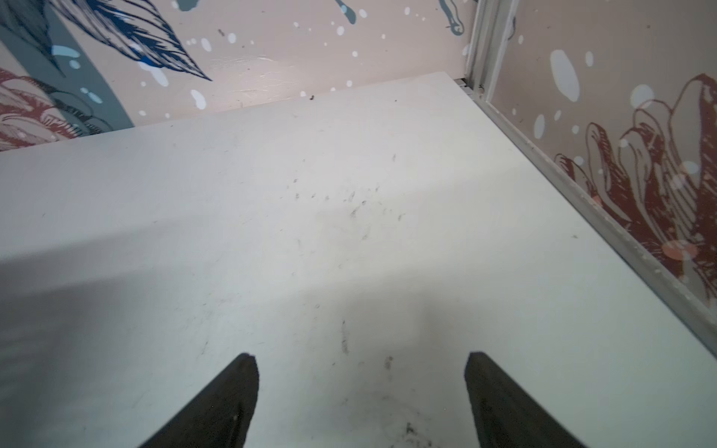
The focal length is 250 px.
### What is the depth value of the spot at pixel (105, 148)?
approximately 365 mm

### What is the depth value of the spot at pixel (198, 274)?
approximately 219 mm

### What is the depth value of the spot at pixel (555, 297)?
approximately 190 mm

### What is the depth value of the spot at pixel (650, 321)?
approximately 176 mm

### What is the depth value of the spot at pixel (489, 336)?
approximately 176 mm

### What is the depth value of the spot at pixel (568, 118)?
approximately 332 mm

